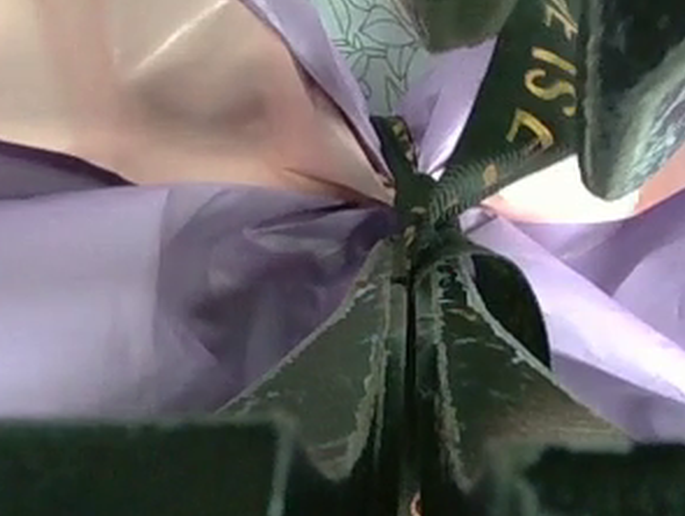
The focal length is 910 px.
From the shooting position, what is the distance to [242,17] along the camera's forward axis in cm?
15.0

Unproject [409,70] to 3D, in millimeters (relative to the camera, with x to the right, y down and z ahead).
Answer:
(15, -43, 205)

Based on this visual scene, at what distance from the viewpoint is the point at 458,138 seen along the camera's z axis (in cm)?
14.6

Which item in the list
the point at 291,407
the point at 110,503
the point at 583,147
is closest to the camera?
the point at 110,503

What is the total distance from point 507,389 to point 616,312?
0.228ft

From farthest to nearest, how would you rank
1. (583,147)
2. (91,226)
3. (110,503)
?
(91,226) > (583,147) > (110,503)

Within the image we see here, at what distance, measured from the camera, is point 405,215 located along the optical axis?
0.152 meters

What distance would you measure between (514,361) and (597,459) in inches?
2.45

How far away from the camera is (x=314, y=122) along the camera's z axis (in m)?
0.157

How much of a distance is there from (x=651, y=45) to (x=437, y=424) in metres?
0.038

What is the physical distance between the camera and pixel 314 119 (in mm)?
157

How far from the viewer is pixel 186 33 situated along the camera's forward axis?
150 mm

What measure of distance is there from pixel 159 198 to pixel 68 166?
0.017 meters

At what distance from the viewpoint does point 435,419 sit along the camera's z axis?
8.4 cm

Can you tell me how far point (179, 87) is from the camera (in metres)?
0.153

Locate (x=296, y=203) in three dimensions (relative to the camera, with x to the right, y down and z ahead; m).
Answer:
(-0.008, -0.010, 0.162)

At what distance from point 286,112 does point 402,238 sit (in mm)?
31

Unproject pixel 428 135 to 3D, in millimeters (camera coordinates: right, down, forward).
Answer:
(16, -22, 163)

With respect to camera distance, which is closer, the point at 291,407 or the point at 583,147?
the point at 291,407

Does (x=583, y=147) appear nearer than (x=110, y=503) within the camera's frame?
No

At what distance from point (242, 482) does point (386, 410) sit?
0.050 metres

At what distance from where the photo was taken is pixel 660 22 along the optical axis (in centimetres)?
7.1
